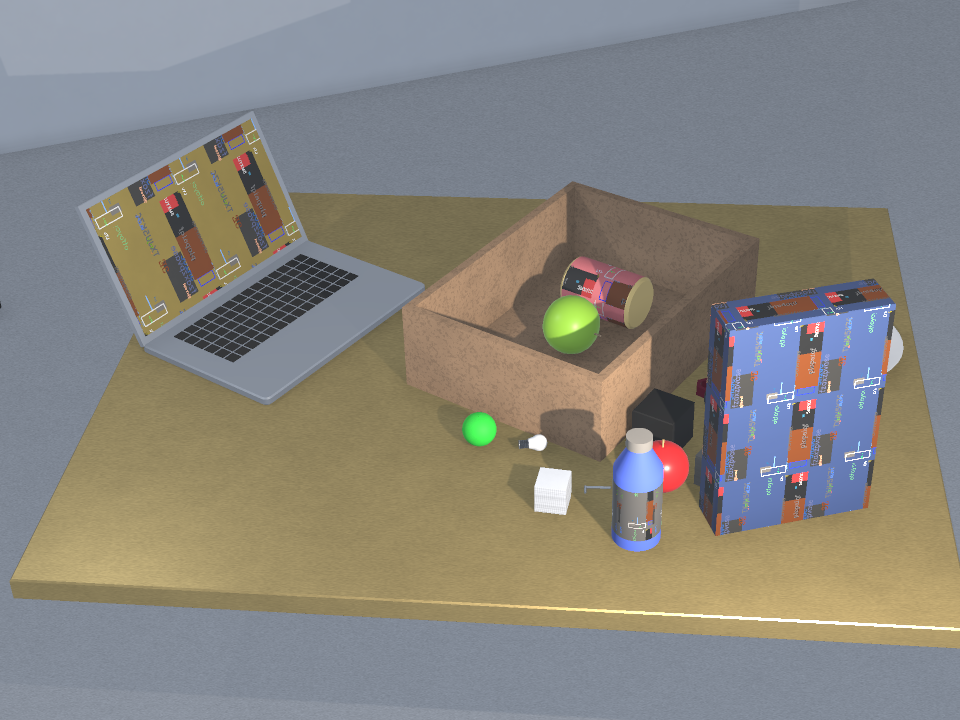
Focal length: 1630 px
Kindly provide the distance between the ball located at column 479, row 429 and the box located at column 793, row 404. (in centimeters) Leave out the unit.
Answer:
41
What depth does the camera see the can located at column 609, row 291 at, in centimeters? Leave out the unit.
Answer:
221
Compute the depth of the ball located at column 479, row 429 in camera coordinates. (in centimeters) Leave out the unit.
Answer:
201
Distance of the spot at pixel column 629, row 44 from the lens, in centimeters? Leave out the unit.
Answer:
459
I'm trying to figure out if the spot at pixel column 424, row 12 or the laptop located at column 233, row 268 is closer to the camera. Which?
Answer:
laptop located at column 233, row 268
